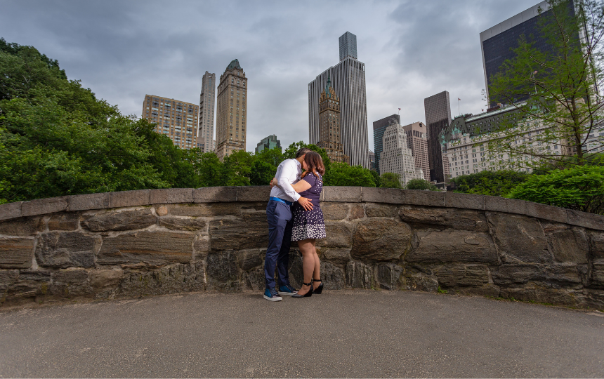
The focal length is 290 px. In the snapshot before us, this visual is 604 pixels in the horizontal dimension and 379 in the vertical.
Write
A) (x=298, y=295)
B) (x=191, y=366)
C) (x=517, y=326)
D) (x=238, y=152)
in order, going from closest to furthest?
1. (x=191, y=366)
2. (x=517, y=326)
3. (x=298, y=295)
4. (x=238, y=152)

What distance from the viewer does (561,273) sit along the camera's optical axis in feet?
11.1

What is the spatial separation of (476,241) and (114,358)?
3907 millimetres

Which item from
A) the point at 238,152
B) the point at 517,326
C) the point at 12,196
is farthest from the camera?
the point at 238,152

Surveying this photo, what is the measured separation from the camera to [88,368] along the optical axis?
1927 mm

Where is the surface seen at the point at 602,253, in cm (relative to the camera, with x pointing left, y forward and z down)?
(-342, 330, 73)

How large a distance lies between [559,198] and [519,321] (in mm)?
2057

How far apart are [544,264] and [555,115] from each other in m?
5.12

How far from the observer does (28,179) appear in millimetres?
13992

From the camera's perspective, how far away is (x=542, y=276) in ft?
11.3

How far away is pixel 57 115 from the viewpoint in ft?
54.6

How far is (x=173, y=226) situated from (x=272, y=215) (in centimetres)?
129

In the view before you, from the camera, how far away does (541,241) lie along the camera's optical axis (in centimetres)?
347

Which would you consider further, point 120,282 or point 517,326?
point 120,282

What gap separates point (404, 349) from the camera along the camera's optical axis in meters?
2.13

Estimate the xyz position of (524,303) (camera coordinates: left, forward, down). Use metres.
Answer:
(-2.58, 3.35, 1.32)

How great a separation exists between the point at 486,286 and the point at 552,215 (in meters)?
1.14

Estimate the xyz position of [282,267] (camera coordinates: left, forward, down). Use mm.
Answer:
(237, 3551, 952)

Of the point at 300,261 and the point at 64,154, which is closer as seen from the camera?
the point at 300,261

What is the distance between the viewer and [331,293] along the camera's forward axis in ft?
11.4

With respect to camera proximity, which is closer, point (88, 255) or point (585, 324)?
point (585, 324)

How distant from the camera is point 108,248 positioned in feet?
11.4

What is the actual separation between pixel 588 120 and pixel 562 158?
3.36 feet
